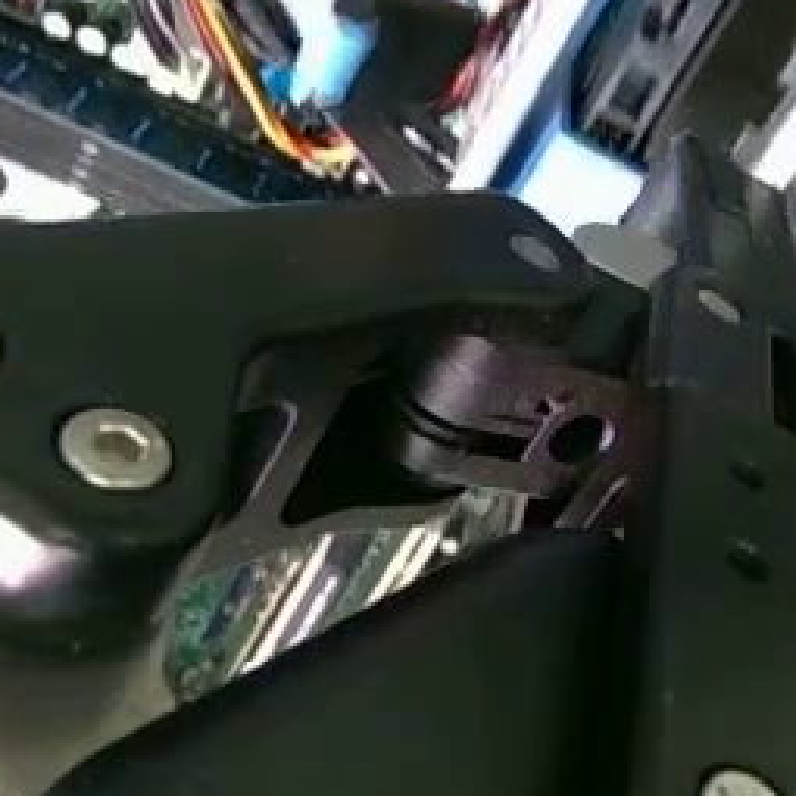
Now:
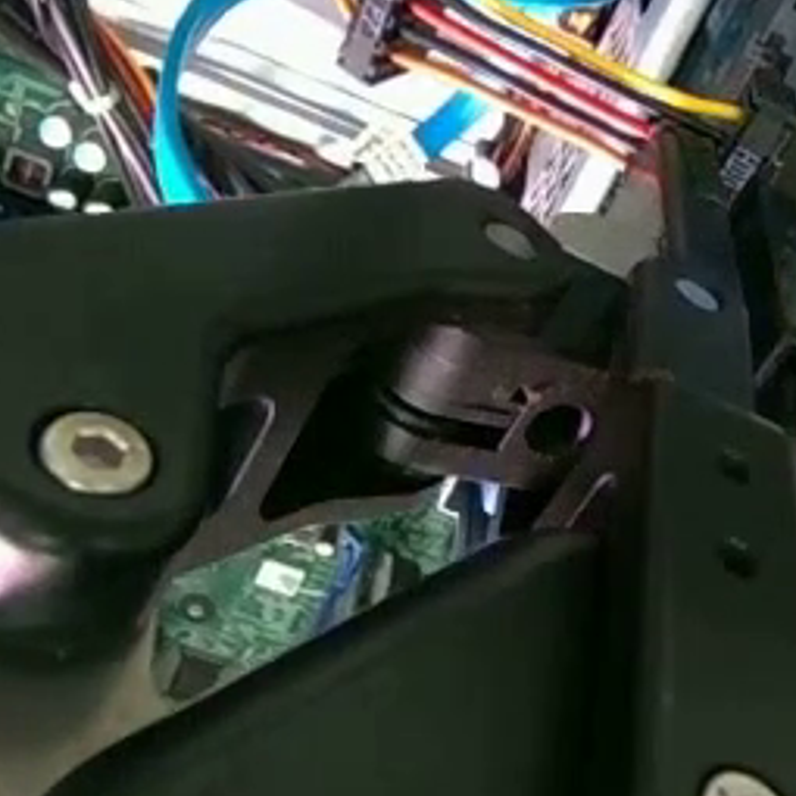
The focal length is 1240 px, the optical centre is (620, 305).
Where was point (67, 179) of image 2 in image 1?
[61, 5]
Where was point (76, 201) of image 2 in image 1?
[70, 28]
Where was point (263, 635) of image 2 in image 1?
hidden
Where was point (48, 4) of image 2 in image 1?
out of view
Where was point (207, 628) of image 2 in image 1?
hidden
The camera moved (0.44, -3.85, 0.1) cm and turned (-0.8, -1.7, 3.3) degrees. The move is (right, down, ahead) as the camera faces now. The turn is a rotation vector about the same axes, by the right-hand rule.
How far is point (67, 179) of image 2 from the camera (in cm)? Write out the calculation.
In image 1: (61, 5)
Lens distortion: small
Without the rotation = (61, 5) rotated by (0.8, 1.7, -3.3) degrees = (86, 22)
Parallax in y = 22 - 179 = -157 px
Pixels from centre = 22 - 305 = -283 px
Depth = (focal length * move down - pixels from centre * move ahead) / parallax = (1240 * (-3.85) - (-283) * 0.1) / (-157) = (-4774 - (-28.3)) / (-157) = -4745.7 / (-157) = 30.2 cm
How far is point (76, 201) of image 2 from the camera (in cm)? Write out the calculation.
In image 1: (70, 28)
Lens distortion: small
Without the rotation = (70, 28) rotated by (0.8, 1.7, -3.3) degrees = (97, 44)
Parallax in y = 44 - 201 = -157 px
Pixels from centre = 44 - 305 = -261 px
Depth = (focal length * move down - pixels from centre * move ahead) / parallax = (1240 * (-3.85) - (-261) * 0.1) / (-157) = (-4774 - (-26.1)) / (-157) = -4747.9 / (-157) = 30.2 cm
